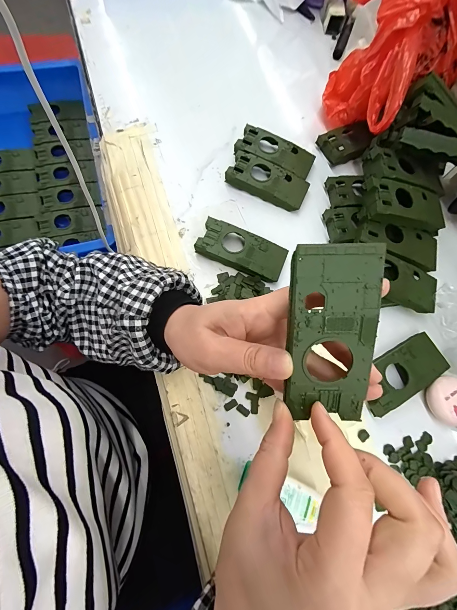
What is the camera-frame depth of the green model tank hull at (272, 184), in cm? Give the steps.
Opposite edges: (228, 167), (303, 200)
Real size parallel to the image plane ≈ 10.7 cm
Size in the image = √((303 − 228)² + (200 − 167)²) = 82 px
Focal length ≈ 260 px
Distance = focal length × real size ÷ size in the image = 260 × 10.7 ÷ 82 = 33.9 cm
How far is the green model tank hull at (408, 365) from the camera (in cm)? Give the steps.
Opposite edges: (367, 406), (443, 356)
Real size parallel to the image plane ≈ 9.7 cm
Size in the image = √((443 − 367)² + (406 − 356)²) = 91 px
Distance = focal length × real size ÷ size in the image = 260 × 9.7 ÷ 91 = 27.7 cm
